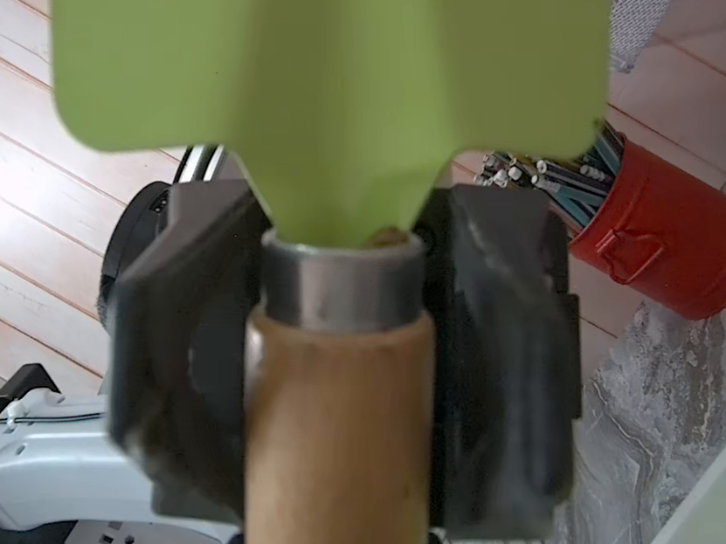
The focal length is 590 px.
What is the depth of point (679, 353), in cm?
43.8
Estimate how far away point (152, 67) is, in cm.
6.0
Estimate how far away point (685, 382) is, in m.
0.417
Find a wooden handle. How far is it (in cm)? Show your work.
Location: (335, 535)
Endpoints: (247, 535), (426, 541)
Size in the image = sqrt((426 - 247)**2 + (541 - 535)**2) = 179 px
True size ~ 2.1 cm
Depth = focal length * true size / size in the image = 590 * 2.1 / 179 = 6.9 cm
